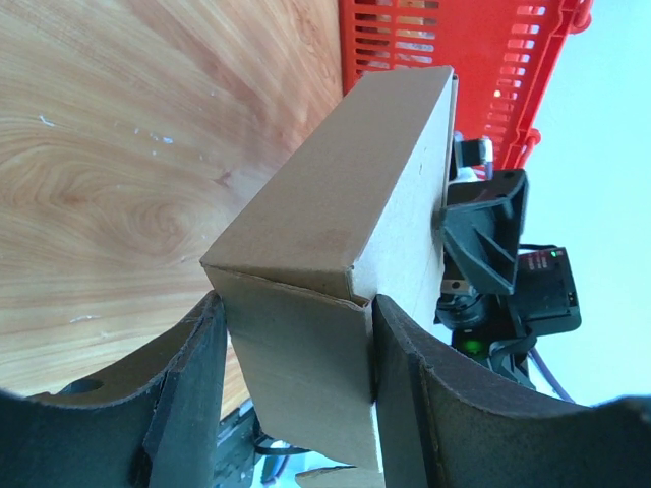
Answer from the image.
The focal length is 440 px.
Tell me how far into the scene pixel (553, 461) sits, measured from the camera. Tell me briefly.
Looks like 4.6 cm.
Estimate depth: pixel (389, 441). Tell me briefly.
11.2 cm, roughly.
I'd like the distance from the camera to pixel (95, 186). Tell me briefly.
Depth: 18.8 cm.
